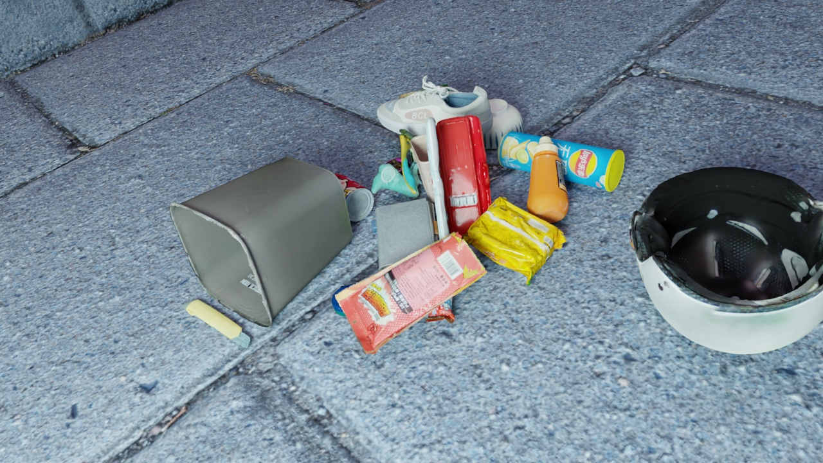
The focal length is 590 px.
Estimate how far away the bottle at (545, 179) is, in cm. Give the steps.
Opposite edges: (550, 138), (540, 218)
True size across the line of sight ≈ 13.3 cm
Apparent size = √((550 - 540)² + (218 - 138)²) = 81 px
Depth = focal length × true size / apparent size = 590 × 13.3 / 81 = 96.9 cm
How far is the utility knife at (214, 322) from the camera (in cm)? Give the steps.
Opposite edges: (189, 303), (250, 341)
True size across the line of sight ≈ 11.6 cm
Apparent size = √((250 - 189)² + (341 - 303)²) = 72 px
Depth = focal length × true size / apparent size = 590 × 11.6 / 72 = 95.1 cm
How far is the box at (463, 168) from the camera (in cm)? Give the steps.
Opposite edges: (446, 118), (465, 233)
True size across the line of sight ≈ 18.5 cm
Apparent size = √((465 - 446)² + (233 - 118)²) = 117 px
Depth = focal length × true size / apparent size = 590 × 18.5 / 117 = 93.3 cm
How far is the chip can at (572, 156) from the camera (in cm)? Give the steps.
Opposite edges: (497, 149), (623, 172)
True size across the line of sight ≈ 22.5 cm
Apparent size = √((623 - 497)² + (172 - 149)²) = 128 px
Depth = focal length × true size / apparent size = 590 × 22.5 / 128 = 103.7 cm
